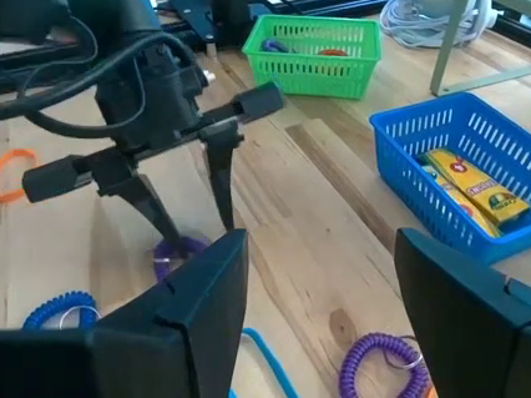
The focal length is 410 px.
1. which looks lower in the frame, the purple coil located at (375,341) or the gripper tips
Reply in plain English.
The purple coil located at (375,341) is lower in the frame.
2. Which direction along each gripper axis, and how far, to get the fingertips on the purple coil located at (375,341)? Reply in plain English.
Should be 42 millimeters to the right, 131 millimeters down and 103 millimeters forward.
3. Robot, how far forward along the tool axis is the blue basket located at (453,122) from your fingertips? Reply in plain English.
Around 284 millimeters forward.
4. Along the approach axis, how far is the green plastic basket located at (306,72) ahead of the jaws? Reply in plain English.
Roughly 372 millimeters ahead of the tips.
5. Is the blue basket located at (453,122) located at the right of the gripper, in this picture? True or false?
true
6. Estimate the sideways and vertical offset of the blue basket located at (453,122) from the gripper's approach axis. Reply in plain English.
The alignment correction needed for the blue basket located at (453,122) in the tool frame is 144 millimeters to the right and 36 millimeters down.
